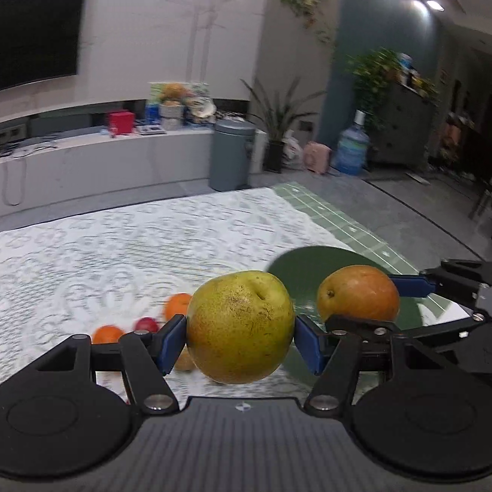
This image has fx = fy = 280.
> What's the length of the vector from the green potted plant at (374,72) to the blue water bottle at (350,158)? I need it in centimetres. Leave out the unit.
90.8
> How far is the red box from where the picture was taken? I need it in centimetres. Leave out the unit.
138.5
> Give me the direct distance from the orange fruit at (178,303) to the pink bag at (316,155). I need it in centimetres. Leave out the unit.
209.6
